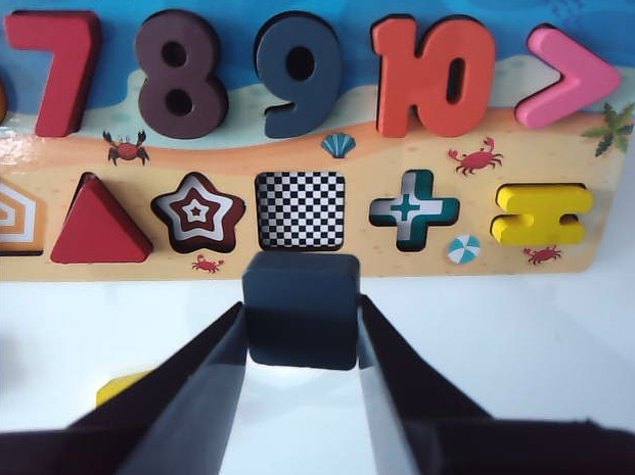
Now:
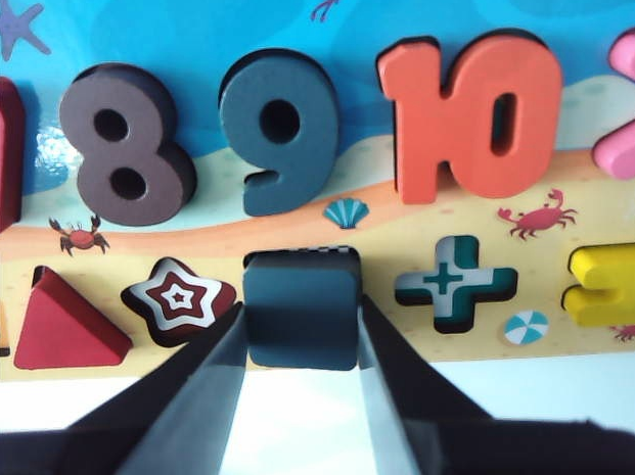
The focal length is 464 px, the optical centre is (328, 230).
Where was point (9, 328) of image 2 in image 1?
[48, 228]
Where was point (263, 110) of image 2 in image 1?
[289, 54]
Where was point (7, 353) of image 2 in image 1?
[39, 254]
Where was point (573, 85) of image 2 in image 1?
[503, 60]
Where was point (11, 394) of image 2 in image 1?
[33, 295]
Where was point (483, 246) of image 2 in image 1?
[436, 179]
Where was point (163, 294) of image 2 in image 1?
[183, 208]
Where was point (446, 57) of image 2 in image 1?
[419, 30]
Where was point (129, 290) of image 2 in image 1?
[156, 201]
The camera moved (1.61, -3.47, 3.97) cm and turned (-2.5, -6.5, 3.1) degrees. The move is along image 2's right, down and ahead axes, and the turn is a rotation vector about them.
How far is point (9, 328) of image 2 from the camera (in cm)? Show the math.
In image 1: (48, 228)
Lens distortion: small
Without the rotation = (48, 228) rotated by (2.5, 6.5, -3.1) degrees = (115, 221)
Disparity in y = 221 - 328 = -107 px
Pixels from centre = 221 - 230 = -9 px
Depth = (focal length · move down - pixels from centre · move ahead) / disparity = (464 · (-3.47) - (-9) · 3.97) / (-107) = (-1610.08 - (-35.73)) / (-107) = -1574.35 / (-107) = 14.7 cm
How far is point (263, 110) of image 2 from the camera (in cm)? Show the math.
In image 1: (289, 54)
Lens distortion: small
Without the rotation = (289, 54) rotated by (2.5, 6.5, -3.1) degrees = (331, 32)
Disparity in y = 32 - 110 = -78 px
Pixels from centre = 32 - 230 = -198 px
Depth = (focal length · move down - pixels from centre · move ahead) / disparity = (464 · (-3.47) - (-198) · 3.97) / (-78) = (-1610.08 - (-786.06)) / (-78) = -824.02 / (-78) = 10.6 cm
